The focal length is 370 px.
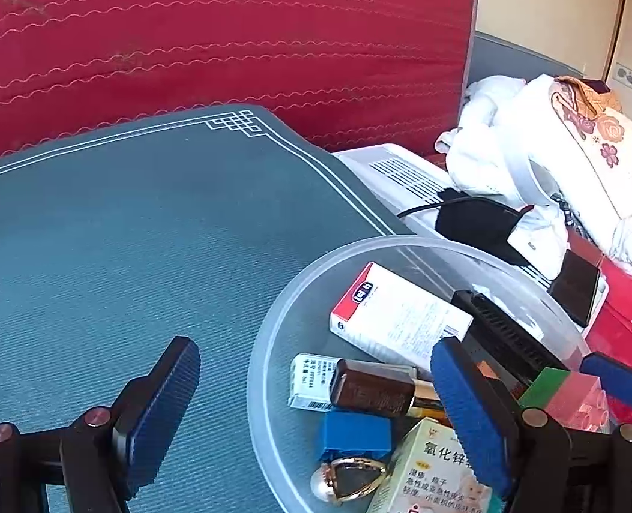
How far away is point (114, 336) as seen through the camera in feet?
0.687

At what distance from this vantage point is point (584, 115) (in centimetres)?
89.7

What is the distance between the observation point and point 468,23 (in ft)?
2.820

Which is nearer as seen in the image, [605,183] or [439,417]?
[439,417]

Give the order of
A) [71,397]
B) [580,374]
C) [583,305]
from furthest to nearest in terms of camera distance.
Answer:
[583,305] > [71,397] > [580,374]

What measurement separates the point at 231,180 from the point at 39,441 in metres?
0.322

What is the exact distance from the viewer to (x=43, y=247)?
251mm

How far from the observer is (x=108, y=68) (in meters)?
0.428

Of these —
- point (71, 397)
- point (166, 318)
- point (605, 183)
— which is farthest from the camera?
point (605, 183)

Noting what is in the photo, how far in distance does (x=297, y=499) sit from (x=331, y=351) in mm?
102

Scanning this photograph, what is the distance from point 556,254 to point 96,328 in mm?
549

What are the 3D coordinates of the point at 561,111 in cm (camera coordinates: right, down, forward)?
(76.5, -44.1, 89.6)

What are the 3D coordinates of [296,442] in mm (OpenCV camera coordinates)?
(-9, 90, 162)

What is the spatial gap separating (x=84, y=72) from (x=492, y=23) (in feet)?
5.079

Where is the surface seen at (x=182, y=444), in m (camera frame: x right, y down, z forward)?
(-0.070, 0.101, 0.169)

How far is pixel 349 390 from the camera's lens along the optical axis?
0.157m

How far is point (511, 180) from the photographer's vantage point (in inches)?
20.53

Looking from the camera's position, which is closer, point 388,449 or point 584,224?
point 388,449

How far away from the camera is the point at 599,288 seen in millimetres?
457

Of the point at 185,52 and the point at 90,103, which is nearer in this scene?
the point at 90,103

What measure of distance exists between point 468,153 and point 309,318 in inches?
20.03

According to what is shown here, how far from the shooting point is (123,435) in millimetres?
65

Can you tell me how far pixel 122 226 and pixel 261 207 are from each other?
0.127m
